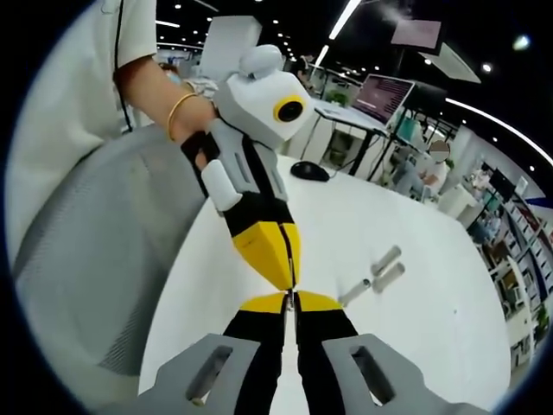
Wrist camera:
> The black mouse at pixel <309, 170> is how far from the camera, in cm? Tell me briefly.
Roughly 46.8 cm.
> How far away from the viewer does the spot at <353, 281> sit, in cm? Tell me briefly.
Around 27.1 cm.
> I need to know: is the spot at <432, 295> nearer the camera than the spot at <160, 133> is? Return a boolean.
false
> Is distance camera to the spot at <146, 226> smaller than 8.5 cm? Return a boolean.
false
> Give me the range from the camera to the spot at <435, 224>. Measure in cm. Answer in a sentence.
It's about 53.6 cm away.
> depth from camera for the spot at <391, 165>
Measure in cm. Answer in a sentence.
That's 267.0 cm.
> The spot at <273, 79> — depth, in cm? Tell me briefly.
Close to 11.0 cm.
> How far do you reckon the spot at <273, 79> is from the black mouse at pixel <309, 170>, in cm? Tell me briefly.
Roughly 36.5 cm.
